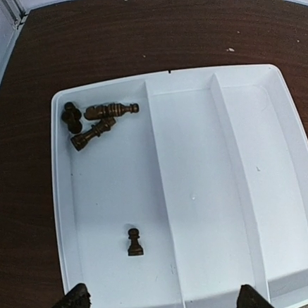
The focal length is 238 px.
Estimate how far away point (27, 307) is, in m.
0.217
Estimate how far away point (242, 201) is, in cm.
24.0
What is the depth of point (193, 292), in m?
0.220
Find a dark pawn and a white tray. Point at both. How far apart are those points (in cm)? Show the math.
Dark pawn: at (134, 242), depth ≈ 22.6 cm
White tray: at (197, 175), depth ≈ 25.3 cm
Difference across the image ≈ 9.2 cm
Depth difference = 25.3 - 22.6 = 2.7 cm
Distance = √(difference across the image² + depth difference²) = √(9.2² + 2.7²) = 9.6 cm
